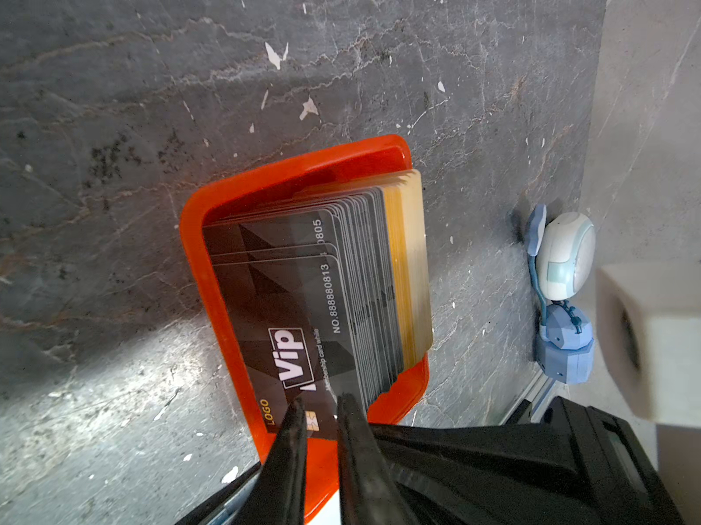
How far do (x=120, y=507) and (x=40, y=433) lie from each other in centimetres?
4.4

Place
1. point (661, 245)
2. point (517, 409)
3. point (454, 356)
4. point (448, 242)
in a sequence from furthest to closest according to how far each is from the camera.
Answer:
point (661, 245) > point (517, 409) > point (454, 356) > point (448, 242)

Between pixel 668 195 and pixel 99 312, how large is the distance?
0.664 meters

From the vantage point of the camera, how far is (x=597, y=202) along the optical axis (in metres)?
0.513

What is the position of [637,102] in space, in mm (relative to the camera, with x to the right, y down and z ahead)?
(409, -217, 452)

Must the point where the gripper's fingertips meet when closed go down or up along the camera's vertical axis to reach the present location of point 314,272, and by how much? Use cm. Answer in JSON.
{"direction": "up", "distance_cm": 4.3}

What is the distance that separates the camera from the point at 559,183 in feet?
1.334

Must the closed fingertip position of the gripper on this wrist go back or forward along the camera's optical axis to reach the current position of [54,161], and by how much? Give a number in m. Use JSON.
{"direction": "back", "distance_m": 0.017}

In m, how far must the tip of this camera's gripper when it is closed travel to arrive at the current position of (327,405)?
0.036

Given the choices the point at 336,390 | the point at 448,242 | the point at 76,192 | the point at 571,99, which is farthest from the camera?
the point at 571,99

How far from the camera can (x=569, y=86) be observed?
367mm

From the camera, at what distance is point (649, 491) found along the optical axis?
4.43 inches

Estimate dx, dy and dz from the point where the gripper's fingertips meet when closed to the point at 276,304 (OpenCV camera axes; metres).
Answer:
(-0.020, -0.032, 0.018)

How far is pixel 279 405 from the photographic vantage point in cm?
13.5

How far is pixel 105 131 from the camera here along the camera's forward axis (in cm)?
8.6

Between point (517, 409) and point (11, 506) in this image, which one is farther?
point (517, 409)

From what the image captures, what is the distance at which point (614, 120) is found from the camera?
471 mm

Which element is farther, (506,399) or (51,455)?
(506,399)

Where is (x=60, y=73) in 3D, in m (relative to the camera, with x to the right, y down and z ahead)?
(-0.085, -0.052, 0.076)

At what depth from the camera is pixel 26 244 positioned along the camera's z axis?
3.08 inches

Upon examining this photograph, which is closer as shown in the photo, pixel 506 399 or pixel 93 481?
pixel 93 481

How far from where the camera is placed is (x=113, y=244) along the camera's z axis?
0.093 m

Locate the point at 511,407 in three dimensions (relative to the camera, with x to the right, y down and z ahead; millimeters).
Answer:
(217, 185, 434)

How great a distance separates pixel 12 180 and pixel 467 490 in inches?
6.59

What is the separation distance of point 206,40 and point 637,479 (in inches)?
8.30

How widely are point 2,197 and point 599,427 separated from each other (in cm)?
21.9

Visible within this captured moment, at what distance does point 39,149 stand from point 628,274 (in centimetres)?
16.9
